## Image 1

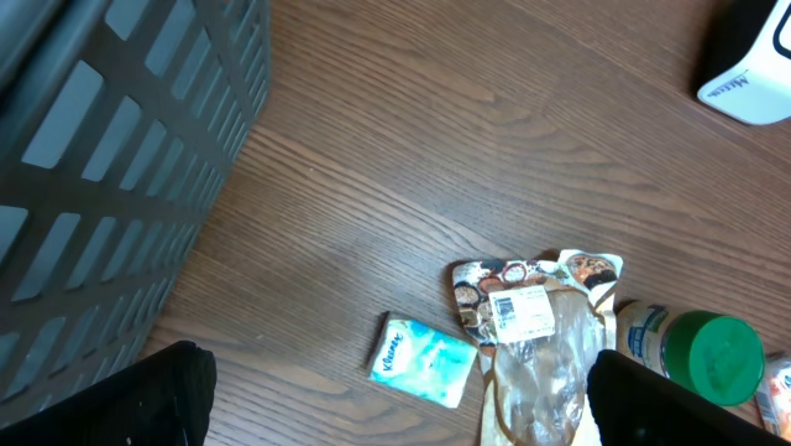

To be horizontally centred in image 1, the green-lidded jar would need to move left.
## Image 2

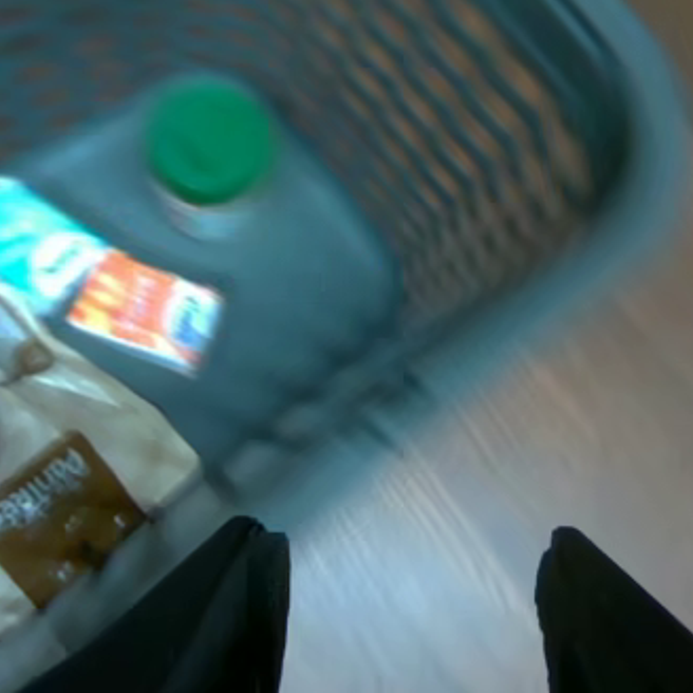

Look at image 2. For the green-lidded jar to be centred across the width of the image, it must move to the right.
